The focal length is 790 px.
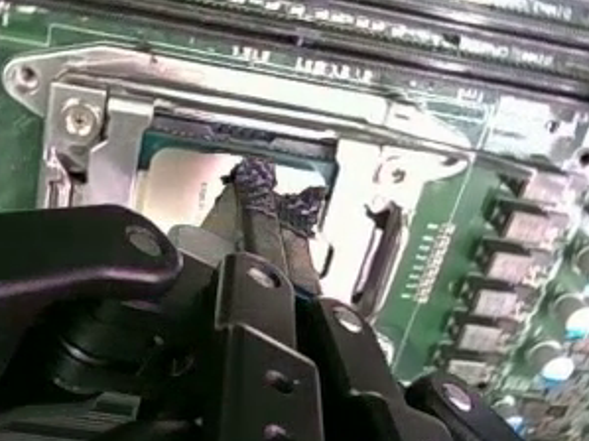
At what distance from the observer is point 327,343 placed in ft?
0.386

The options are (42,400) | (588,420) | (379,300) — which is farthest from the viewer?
(588,420)

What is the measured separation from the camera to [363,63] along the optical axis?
16.8 cm

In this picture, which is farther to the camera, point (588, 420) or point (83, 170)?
point (588, 420)

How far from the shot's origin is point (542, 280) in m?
0.202

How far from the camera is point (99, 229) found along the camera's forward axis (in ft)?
0.363

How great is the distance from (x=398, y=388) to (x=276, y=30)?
0.267 ft

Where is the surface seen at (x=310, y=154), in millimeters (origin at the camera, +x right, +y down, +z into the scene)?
(3, -14, 173)

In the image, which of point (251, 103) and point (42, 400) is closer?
point (42, 400)

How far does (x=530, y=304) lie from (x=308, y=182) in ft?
0.220

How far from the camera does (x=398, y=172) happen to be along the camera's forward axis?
17.8 cm

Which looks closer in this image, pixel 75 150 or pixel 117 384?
pixel 117 384

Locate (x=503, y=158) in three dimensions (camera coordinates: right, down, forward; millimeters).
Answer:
(46, -14, 185)

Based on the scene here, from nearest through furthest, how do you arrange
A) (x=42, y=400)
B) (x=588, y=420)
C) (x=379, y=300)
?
1. (x=42, y=400)
2. (x=379, y=300)
3. (x=588, y=420)

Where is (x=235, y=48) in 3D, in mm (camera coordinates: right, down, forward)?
(-12, -35, 162)

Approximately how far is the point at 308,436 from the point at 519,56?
0.375 ft

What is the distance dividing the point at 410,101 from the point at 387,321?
0.058 meters

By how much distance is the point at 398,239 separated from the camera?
18.3cm

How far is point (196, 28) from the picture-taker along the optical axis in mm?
159

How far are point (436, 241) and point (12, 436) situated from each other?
4.67 inches

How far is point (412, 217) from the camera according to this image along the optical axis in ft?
0.605

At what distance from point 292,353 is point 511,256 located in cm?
10.0

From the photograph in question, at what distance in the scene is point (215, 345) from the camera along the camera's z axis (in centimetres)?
10.0
